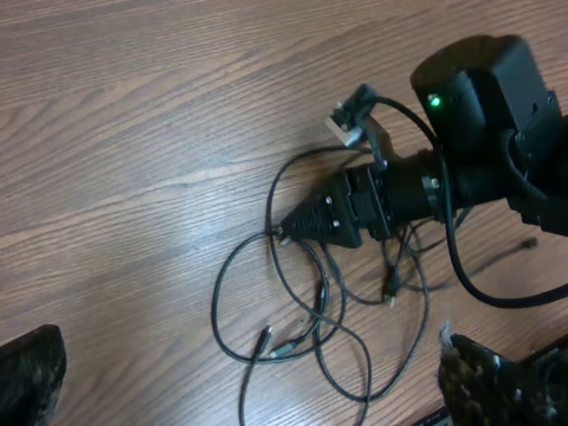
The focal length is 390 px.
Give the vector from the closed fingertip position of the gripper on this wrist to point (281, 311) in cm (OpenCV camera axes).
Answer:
(0.3, 7.8, 34.3)

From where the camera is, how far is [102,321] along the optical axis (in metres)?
0.381

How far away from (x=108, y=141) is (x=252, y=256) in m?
0.201

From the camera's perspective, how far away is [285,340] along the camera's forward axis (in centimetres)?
43.6

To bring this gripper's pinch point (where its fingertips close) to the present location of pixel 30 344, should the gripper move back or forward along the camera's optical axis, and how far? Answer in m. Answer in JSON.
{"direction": "back", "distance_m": 0.017}

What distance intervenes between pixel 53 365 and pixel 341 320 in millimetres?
400

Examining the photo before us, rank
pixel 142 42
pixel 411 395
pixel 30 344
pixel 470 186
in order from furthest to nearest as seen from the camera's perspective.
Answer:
pixel 411 395
pixel 142 42
pixel 470 186
pixel 30 344

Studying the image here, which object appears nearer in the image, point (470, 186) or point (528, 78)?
point (528, 78)

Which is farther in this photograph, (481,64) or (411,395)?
(411,395)

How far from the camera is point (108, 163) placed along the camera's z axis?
40.0 cm

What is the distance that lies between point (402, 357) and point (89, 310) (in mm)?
365

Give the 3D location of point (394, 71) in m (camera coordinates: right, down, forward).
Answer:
(0.145, -0.187, 0.518)

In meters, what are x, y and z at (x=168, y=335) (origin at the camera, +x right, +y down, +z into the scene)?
(-0.123, 0.130, 0.399)

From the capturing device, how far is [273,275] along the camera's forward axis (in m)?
0.440

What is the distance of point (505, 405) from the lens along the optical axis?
0.245 feet

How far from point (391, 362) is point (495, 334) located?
0.156m

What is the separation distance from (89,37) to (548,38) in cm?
64.8

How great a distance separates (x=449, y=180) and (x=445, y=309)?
252 millimetres

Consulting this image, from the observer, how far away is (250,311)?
42.8 centimetres

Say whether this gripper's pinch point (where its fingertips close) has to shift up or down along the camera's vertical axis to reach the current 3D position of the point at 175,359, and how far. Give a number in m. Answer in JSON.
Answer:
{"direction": "down", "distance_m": 0.121}

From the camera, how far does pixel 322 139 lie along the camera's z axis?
1.563ft

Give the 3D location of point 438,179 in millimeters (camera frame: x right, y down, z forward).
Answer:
(123, -27, 315)

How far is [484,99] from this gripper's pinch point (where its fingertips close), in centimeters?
24.1

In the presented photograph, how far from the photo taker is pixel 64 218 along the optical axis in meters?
0.381

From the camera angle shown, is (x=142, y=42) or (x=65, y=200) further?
(x=142, y=42)

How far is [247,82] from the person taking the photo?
1.497ft

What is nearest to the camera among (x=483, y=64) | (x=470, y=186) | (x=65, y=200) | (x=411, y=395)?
(x=483, y=64)
